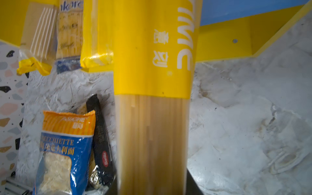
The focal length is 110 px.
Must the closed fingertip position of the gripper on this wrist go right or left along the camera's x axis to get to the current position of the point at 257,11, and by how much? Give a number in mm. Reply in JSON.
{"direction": "right", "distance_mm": 130}

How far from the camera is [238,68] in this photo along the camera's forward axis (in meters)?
0.253

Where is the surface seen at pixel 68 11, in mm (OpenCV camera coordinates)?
(-165, -154, 211)

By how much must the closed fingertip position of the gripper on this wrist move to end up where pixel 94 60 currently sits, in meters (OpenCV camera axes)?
(-0.097, -0.106, 0.087)

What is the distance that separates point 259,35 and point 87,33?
316mm

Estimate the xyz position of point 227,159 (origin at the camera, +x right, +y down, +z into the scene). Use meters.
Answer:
(0.161, 0.130, 0.240)

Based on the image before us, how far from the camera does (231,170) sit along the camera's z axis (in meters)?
0.236

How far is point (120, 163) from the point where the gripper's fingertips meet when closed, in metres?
0.047

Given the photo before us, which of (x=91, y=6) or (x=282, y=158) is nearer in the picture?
(x=91, y=6)

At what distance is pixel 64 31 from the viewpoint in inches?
8.06

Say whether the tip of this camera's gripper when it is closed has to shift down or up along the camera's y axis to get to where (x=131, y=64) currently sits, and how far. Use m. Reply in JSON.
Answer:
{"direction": "up", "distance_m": 0.066}

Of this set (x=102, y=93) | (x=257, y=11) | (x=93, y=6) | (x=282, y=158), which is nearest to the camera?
(x=257, y=11)

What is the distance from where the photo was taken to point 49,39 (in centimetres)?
24.1

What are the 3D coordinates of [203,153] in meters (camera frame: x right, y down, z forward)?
(0.118, 0.125, 0.257)

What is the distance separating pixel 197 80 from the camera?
28.1cm

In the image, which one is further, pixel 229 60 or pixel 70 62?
pixel 229 60

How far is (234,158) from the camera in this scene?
0.775 feet

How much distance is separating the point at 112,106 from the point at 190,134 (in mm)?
253

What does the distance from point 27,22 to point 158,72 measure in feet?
1.174

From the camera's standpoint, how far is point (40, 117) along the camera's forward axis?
501 mm

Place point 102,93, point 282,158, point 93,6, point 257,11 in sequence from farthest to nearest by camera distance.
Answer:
point 102,93, point 282,158, point 93,6, point 257,11

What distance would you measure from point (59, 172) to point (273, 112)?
1.664ft

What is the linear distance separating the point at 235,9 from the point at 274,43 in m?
0.184

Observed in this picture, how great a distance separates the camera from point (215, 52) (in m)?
0.263

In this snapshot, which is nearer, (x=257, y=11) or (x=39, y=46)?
(x=257, y=11)

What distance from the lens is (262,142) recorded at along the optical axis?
22.3cm

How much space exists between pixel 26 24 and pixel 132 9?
332 mm
